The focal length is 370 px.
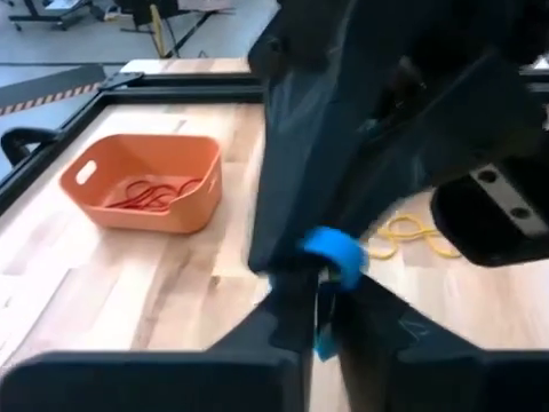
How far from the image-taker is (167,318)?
316 mm

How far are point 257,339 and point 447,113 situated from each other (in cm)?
7.1

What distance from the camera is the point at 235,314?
313 mm

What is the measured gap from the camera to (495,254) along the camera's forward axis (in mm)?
145

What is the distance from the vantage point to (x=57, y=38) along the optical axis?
3.709m

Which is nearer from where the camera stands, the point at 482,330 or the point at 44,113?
the point at 482,330

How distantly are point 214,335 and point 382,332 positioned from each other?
26.0 centimetres

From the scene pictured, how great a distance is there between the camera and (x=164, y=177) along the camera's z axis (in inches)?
17.68

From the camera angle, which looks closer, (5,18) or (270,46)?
(270,46)

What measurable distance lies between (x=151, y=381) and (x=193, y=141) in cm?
39.5

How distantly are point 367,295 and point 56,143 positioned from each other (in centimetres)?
54.8

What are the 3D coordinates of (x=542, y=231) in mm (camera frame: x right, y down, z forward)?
(97, 9, 130)

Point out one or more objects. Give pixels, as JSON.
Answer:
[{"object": "thin blue rubber band", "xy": [328, 248]}]

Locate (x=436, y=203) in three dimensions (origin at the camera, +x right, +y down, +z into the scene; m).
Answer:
(0.067, -0.001, 0.150)

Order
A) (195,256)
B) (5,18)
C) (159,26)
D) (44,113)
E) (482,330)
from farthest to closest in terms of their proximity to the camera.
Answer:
(5,18) > (44,113) > (159,26) > (195,256) > (482,330)

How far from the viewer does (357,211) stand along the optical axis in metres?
0.078

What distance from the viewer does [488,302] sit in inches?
11.63

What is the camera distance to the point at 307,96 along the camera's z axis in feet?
0.284
